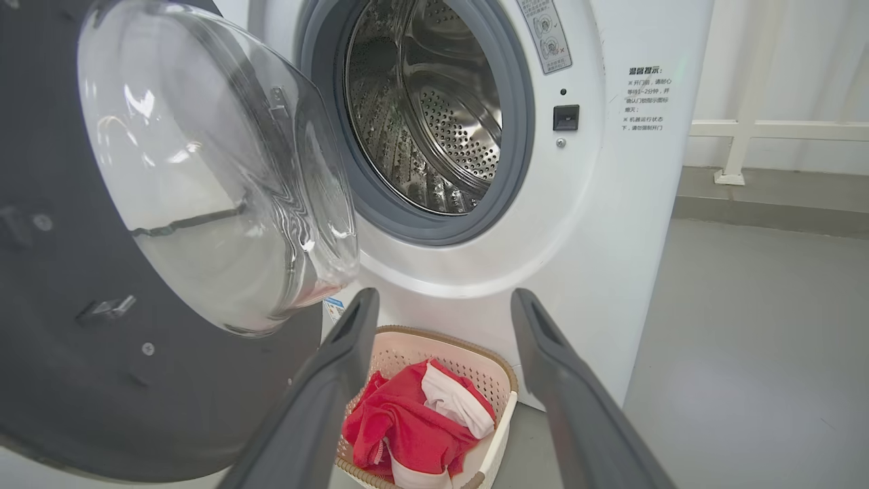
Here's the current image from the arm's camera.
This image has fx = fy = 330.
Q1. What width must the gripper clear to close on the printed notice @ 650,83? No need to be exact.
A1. Roughly 3 cm

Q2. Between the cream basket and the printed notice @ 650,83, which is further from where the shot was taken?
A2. The cream basket

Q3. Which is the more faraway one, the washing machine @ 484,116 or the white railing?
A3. The white railing

